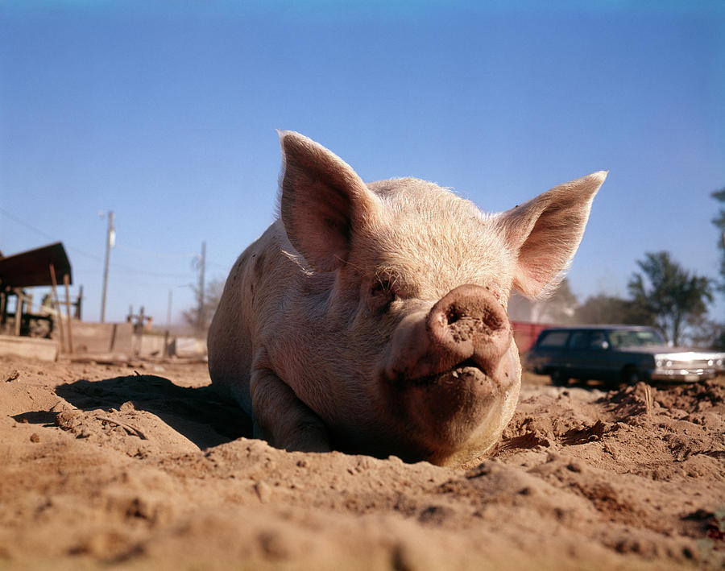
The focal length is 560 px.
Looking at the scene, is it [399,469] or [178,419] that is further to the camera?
[178,419]

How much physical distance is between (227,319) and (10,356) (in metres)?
5.68

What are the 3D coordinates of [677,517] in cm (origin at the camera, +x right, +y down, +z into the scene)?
(115, 85, 205)

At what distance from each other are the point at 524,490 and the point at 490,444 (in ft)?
4.45

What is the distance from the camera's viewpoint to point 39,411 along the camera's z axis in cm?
382

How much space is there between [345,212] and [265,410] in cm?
145

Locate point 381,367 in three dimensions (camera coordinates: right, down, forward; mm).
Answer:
(98, 424, 2902)

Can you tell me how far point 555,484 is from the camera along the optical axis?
221 centimetres

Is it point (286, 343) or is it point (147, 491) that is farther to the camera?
point (286, 343)

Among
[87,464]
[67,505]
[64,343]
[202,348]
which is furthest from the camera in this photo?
[202,348]

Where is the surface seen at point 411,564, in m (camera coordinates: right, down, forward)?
(0.12, 0.69, 1.39)

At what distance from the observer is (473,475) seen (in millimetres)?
2256

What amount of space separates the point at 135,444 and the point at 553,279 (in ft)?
10.2

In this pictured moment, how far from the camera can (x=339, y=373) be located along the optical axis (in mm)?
3268

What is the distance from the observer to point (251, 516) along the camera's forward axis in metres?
1.61

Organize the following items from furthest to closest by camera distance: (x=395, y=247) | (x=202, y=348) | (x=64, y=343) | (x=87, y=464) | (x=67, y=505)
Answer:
(x=202, y=348), (x=64, y=343), (x=395, y=247), (x=87, y=464), (x=67, y=505)

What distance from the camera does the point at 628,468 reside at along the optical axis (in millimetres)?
3229

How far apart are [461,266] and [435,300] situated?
331mm

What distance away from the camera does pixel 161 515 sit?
1672mm

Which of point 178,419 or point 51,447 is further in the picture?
point 178,419

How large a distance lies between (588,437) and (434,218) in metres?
2.09

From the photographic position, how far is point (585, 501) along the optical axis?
2.06 metres

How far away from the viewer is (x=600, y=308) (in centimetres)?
5244
